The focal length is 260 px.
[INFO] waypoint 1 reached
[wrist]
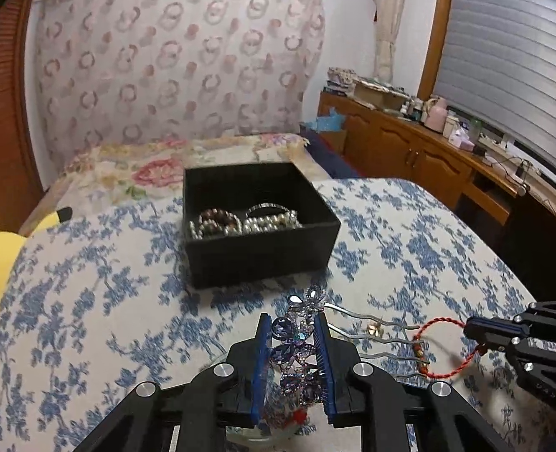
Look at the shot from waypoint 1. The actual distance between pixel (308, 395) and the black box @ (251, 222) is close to 8 inches.
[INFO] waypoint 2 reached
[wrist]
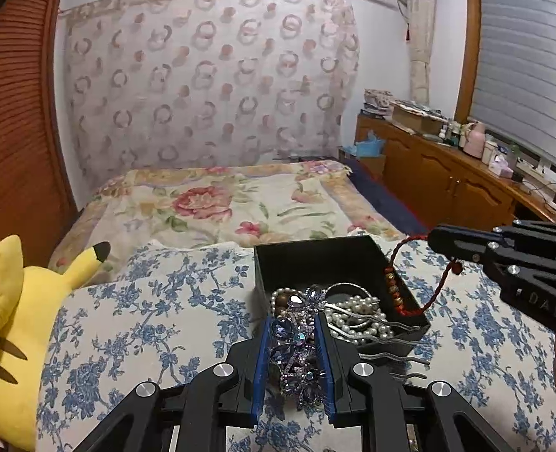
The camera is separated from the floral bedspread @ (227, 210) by 38 inches.
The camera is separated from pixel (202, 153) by 75 inches.
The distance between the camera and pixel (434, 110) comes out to 63 inches.
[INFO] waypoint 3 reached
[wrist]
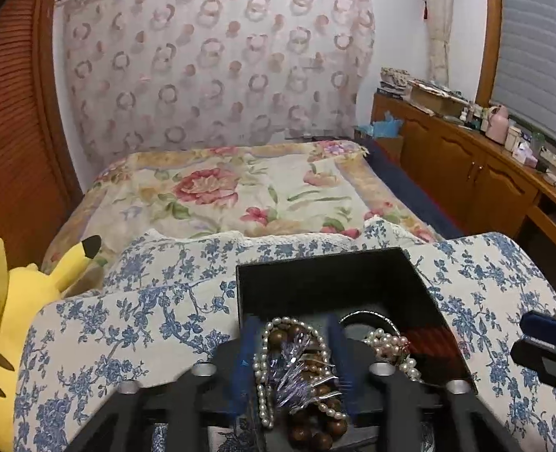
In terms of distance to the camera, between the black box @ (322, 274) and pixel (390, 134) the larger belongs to pixel (390, 134).
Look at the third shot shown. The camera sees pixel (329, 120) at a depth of 76 inches.
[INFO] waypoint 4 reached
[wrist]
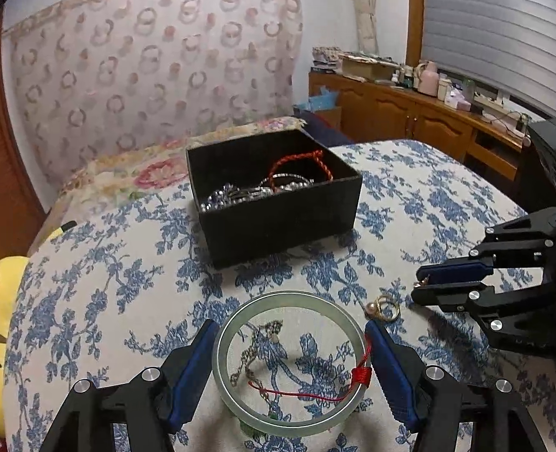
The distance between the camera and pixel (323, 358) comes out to 5 inches.
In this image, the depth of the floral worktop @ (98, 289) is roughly 7 inches.
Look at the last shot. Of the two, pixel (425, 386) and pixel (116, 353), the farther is pixel (116, 353).
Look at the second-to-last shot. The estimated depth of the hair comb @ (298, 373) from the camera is 6 inches.
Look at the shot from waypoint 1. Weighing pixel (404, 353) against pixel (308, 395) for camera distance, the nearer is pixel (308, 395).
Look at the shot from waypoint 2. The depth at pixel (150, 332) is 9 inches.
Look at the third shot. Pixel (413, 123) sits 59 inches from the camera.
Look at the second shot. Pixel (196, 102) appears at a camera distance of 67 inches.
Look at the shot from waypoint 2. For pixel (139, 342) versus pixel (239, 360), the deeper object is pixel (139, 342).
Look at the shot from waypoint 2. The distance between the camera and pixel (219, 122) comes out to 72 inches.
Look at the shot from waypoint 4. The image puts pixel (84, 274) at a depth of 8 inches.
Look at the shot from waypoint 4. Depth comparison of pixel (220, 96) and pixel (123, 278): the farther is pixel (220, 96).
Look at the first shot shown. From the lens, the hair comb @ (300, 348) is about 4 inches away.
